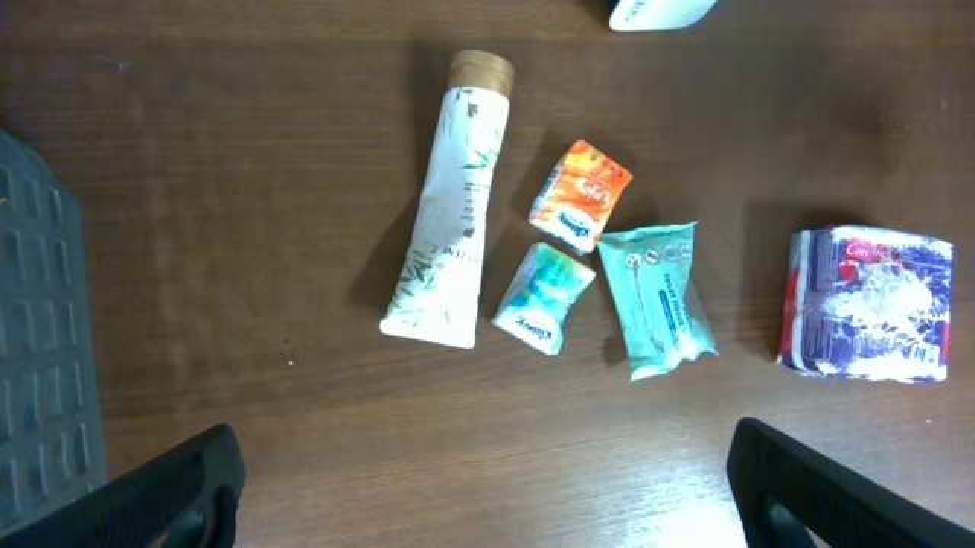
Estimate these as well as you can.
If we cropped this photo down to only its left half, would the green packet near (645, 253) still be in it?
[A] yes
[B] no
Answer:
B
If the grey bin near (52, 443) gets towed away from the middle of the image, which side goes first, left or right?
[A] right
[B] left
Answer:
B
